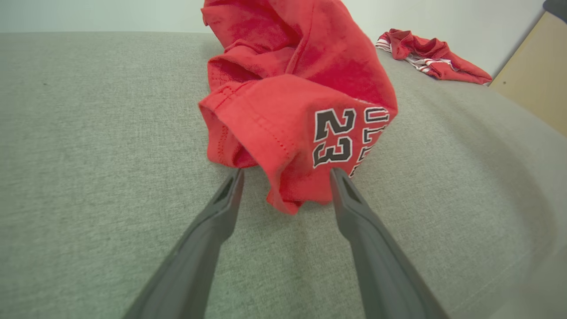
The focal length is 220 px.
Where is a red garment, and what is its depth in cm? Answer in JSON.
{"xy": [428, 53], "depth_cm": 35.7}
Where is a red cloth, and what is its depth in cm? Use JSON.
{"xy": [324, 93], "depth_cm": 11.3}
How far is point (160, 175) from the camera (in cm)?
13.2
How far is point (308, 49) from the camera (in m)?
0.154
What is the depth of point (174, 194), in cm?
12.7
